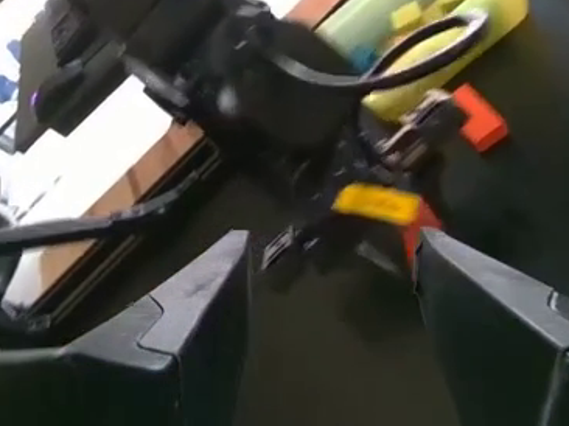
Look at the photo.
### How far apart sideways are the gripper tips and the red block at (481, 118), and in what direction? Use centimeters.
right 14.6

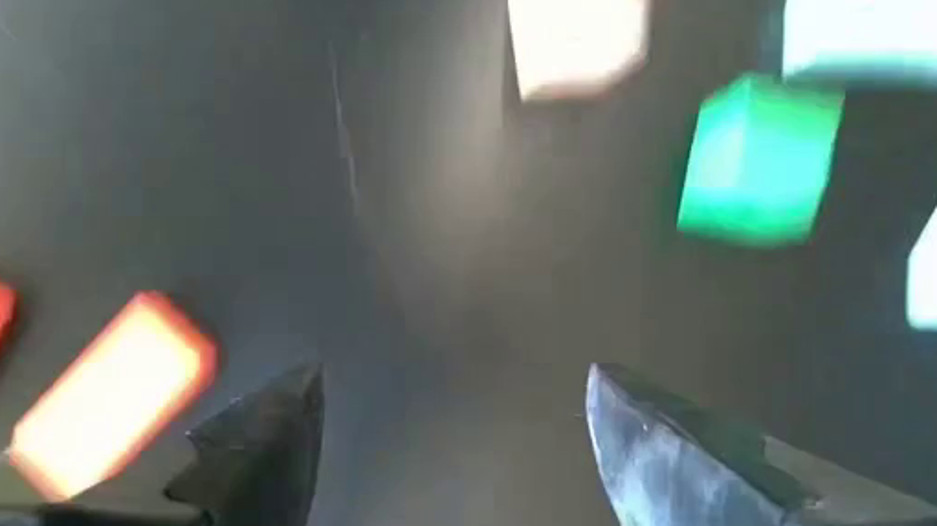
### How far apart sideways are the gripper tips and the green block at (760, 158), and in what direction? Use centimeters.
right 9.4

